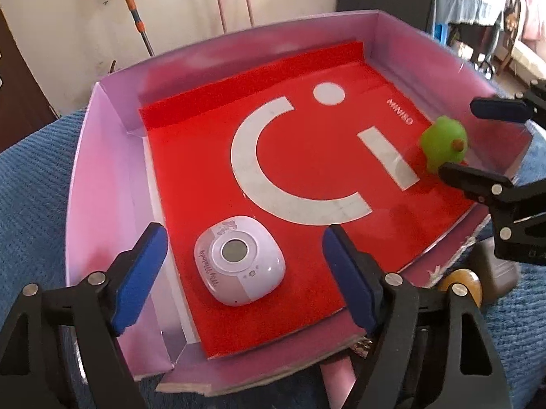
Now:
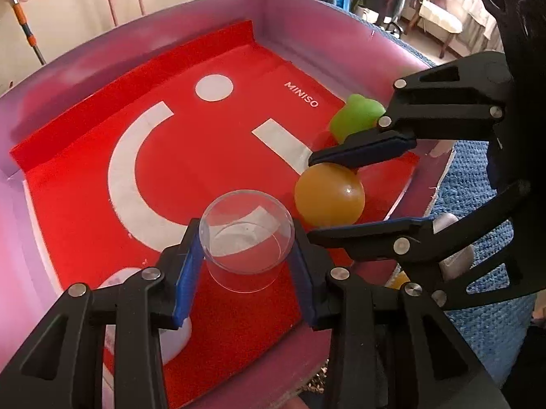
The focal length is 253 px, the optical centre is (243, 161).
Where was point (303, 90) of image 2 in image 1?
[401, 108]
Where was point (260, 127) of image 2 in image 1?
[364, 132]
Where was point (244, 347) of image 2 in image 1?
[319, 304]
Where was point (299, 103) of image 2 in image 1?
[397, 118]
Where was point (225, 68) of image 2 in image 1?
[338, 79]
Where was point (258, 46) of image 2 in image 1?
[366, 65]
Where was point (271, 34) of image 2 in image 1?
[378, 56]
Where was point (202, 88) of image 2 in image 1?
[319, 92]
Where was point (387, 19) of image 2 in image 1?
[481, 57]
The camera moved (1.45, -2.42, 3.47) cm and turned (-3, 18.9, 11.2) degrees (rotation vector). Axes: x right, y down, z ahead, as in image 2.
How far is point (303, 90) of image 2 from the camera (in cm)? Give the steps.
In image 1: (401, 108)
Lens distortion: too large to triangulate
Estimated depth ≈ 20.8 cm
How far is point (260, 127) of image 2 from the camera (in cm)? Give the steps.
In image 1: (364, 132)
Lens distortion: too large to triangulate
Estimated depth ≈ 18.6 cm
